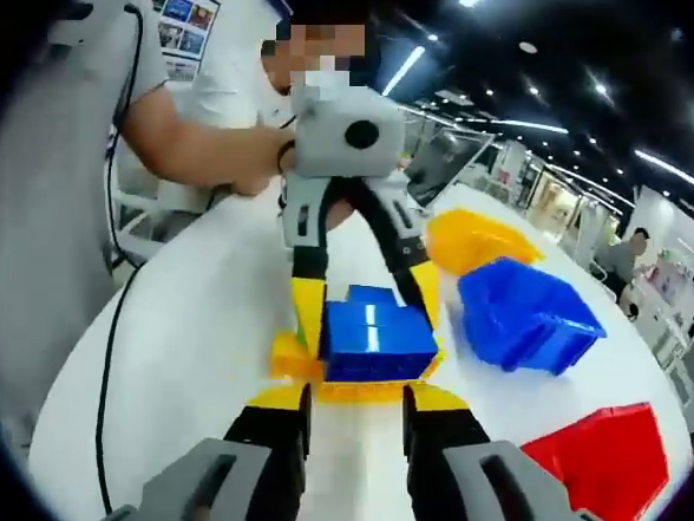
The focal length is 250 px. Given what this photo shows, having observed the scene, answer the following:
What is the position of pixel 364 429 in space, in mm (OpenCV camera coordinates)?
(11, 113, 139)

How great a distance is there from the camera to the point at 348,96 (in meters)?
0.120

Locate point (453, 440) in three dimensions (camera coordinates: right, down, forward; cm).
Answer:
(3.3, 5.7, 5.8)

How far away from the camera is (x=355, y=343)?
4.93 inches

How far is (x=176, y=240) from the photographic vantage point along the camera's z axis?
27.1 centimetres

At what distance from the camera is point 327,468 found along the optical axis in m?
0.111

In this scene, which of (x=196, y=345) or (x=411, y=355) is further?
(x=196, y=345)

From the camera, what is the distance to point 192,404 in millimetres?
122

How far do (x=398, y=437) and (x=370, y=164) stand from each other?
0.188 metres

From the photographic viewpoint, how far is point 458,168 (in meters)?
0.500

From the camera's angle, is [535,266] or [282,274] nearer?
[282,274]

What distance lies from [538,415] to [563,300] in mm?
168

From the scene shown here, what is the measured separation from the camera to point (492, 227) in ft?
1.303

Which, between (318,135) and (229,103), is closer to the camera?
(318,135)

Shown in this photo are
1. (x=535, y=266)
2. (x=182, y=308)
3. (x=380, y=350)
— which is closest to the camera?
(x=380, y=350)

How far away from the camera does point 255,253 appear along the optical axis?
0.940ft

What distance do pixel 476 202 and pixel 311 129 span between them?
3.462 ft

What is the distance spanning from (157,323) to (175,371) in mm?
55

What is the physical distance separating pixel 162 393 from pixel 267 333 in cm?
10.2

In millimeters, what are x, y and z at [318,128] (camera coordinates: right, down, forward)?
(-17, -78, 131)

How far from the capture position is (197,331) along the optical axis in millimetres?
174

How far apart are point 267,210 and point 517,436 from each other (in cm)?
44.8

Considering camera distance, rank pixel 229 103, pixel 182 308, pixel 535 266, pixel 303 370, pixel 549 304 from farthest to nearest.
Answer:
1. pixel 535 266
2. pixel 229 103
3. pixel 549 304
4. pixel 182 308
5. pixel 303 370
